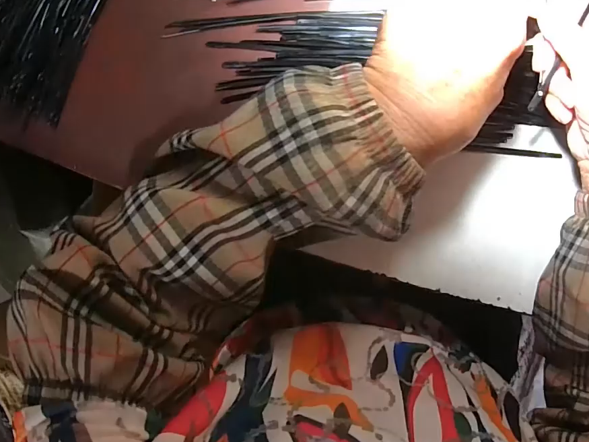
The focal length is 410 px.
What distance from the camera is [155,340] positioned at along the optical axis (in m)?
0.218

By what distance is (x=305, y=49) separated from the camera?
286mm

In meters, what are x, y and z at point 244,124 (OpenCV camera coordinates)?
(-0.024, -0.044, 0.190)

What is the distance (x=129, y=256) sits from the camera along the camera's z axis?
0.675ft

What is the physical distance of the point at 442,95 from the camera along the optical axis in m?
0.175

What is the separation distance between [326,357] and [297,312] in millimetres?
106

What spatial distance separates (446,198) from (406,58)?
5.34 inches

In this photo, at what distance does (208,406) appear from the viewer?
20.6 cm

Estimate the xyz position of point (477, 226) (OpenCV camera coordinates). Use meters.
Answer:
(0.134, 0.005, 0.283)

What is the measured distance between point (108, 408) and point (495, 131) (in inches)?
11.96

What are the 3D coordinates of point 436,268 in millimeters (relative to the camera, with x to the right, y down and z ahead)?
(103, 35, 289)

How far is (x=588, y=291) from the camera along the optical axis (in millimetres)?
208

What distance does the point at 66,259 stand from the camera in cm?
18.8

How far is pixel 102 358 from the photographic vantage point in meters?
0.178

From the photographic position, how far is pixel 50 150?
333 mm
